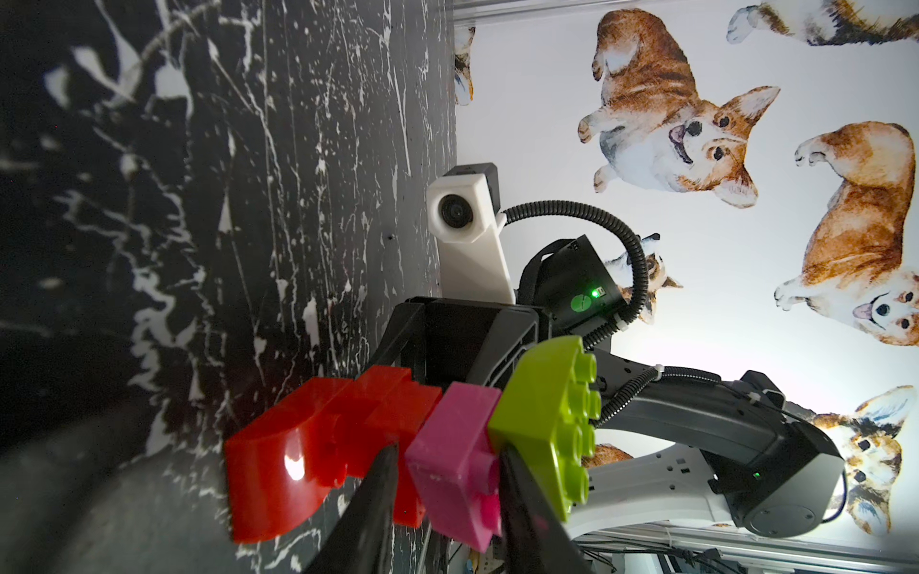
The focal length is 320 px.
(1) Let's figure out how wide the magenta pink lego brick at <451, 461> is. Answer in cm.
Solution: 2.4 cm
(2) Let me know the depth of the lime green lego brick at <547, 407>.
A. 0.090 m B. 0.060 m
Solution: A. 0.090 m
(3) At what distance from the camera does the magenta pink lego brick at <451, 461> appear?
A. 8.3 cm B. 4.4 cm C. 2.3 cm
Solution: A. 8.3 cm
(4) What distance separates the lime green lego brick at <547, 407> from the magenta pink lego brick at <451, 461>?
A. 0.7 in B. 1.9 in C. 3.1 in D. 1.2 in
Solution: D. 1.2 in
